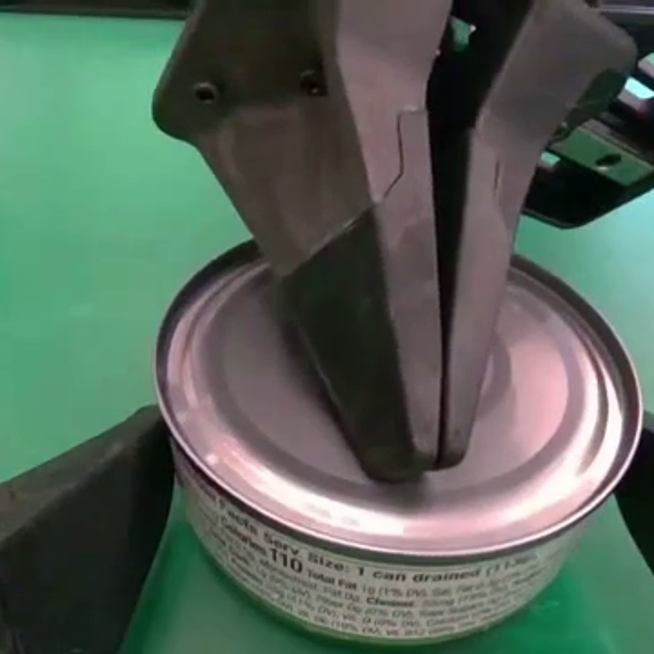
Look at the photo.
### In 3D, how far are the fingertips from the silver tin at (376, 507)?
My estimate: 1.1 inches.

